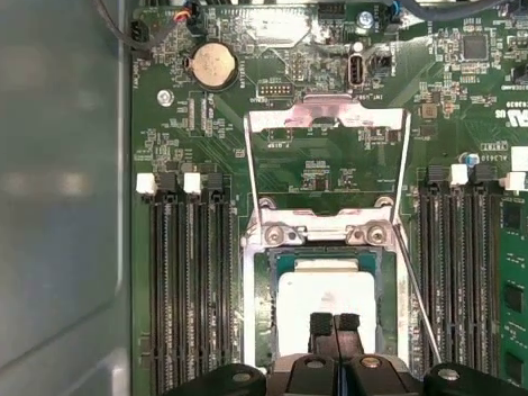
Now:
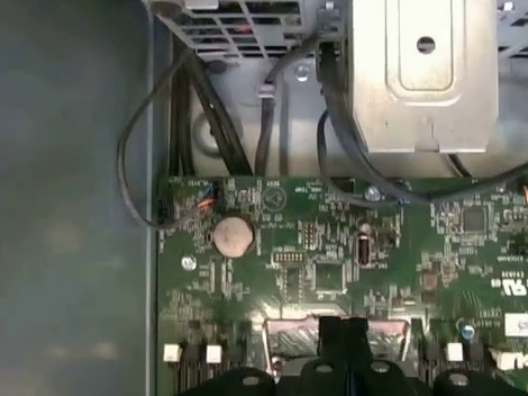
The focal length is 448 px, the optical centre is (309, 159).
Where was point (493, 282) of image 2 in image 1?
[498, 113]
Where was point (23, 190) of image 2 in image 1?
out of view
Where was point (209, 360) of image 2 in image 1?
[187, 190]
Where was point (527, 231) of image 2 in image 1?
out of view
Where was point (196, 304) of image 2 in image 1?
[173, 143]
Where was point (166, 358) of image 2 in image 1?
[140, 189]
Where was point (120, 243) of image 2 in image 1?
[86, 41]
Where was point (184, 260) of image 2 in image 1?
[161, 95]
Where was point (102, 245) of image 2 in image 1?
[63, 22]
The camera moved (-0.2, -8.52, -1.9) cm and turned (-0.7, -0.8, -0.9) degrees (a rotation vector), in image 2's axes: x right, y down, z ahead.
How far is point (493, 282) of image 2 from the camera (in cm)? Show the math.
Same point in image 1: (498, 113)
Lens distortion: small
With the camera's turn undone = (498, 113) rotated by (0.7, 0.8, 0.9) degrees = (506, 110)
Parallax in y = 110 - 282 = -172 px
Pixels from centre = 110 - 159 = -49 px
Depth = (focal length * move down - pixels from centre * move ahead) / parallax = (448 * (-8.52) - (-49) * (-1.9)) / (-172) = (-3816.96 - 93.1) / (-172) = -3910.06 / (-172) = 22.7 cm
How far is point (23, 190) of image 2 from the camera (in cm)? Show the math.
Same point in image 1: out of view, so can't triangulate
Estimated depth ~ 12.2 cm
